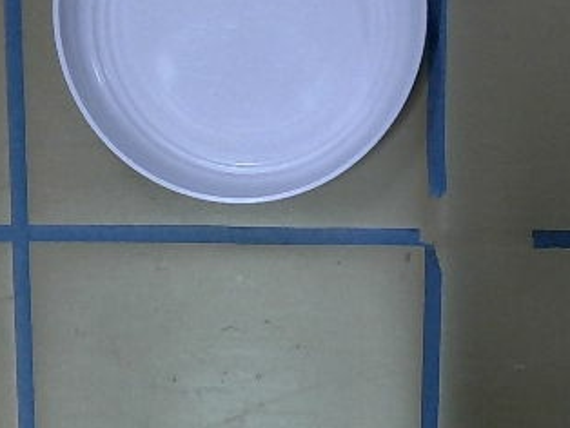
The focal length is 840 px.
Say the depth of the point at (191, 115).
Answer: 492 mm
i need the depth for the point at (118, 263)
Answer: 506 mm
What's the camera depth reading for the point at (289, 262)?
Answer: 490 mm
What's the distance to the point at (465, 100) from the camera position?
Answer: 470 mm
